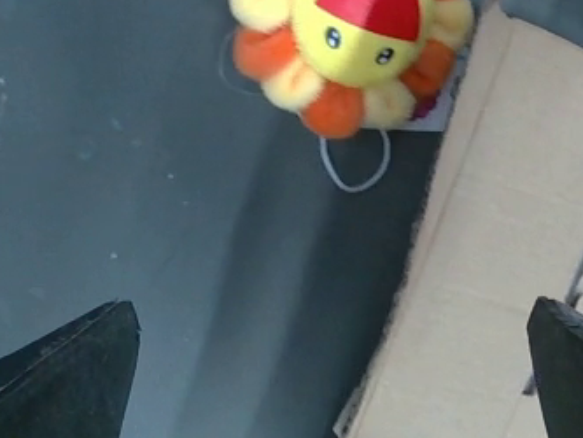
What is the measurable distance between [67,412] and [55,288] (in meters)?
0.093

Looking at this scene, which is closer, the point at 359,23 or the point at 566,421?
the point at 566,421

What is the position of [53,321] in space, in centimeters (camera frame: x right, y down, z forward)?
(-7.0, 3.0, 20.4)

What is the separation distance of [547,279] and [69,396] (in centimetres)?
17.6

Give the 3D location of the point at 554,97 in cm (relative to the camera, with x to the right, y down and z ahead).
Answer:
(8.5, -3.9, 21.7)

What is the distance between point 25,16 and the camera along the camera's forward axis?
7.10 inches

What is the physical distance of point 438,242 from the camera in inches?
8.76

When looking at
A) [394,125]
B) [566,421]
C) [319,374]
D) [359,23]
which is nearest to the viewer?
[566,421]

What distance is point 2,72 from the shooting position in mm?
183

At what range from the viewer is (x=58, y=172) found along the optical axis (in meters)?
0.193

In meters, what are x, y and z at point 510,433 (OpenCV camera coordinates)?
(0.082, 0.081, 0.251)

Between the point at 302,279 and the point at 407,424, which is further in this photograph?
the point at 407,424

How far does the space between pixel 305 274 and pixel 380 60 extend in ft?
0.233

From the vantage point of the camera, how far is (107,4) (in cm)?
18.4

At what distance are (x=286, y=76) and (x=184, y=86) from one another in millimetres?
30

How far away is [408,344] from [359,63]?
0.324 ft

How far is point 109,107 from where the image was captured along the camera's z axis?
0.191 metres

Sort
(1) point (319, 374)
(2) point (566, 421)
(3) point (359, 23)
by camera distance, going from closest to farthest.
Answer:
(2) point (566, 421) → (3) point (359, 23) → (1) point (319, 374)

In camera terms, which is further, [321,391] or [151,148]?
[321,391]

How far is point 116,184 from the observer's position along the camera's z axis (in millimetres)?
197

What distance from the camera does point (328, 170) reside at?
208 mm

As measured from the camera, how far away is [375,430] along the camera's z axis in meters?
0.236

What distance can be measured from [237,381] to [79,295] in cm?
5.7
